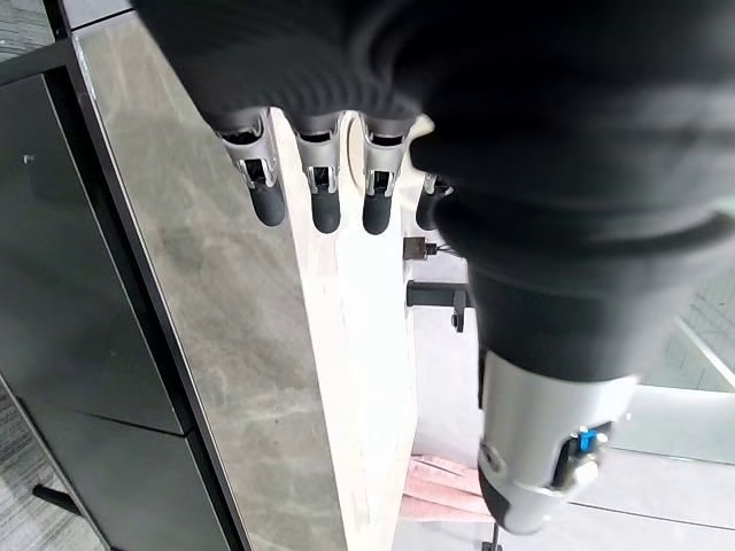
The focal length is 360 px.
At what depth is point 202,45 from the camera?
6.8 centimetres

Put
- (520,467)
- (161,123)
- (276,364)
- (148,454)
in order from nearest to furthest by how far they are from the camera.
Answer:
(520,467), (161,123), (276,364), (148,454)

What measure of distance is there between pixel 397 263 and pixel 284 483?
1.310 feet

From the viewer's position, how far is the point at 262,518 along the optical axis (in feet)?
1.74

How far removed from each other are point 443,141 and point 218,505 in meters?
0.65

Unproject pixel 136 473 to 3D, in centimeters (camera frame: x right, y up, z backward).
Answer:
(-37.4, -28.2, -56.6)

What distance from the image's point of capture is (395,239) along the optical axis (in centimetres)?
63.8

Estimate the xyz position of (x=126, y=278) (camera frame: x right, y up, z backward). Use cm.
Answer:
(-26.4, 1.8, -38.6)

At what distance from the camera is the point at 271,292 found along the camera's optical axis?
34.2cm

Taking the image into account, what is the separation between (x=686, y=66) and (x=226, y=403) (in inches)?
18.61

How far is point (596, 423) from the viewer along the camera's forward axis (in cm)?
8.6

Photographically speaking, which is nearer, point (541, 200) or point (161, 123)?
point (541, 200)

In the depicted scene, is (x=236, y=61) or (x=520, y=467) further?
(x=520, y=467)

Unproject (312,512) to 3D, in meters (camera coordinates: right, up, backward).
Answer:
(-0.084, -0.300, -0.494)

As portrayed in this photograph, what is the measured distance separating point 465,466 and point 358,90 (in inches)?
39.77

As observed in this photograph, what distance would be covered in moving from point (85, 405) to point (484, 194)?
64.8cm

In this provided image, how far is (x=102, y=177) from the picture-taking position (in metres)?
0.34

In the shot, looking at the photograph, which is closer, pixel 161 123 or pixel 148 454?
pixel 161 123

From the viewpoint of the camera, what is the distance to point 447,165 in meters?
0.07

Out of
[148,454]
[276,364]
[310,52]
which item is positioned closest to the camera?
[310,52]

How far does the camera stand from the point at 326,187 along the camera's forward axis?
0.521 ft

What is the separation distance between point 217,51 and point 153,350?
44.0cm

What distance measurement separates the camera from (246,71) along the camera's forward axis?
0.07 meters
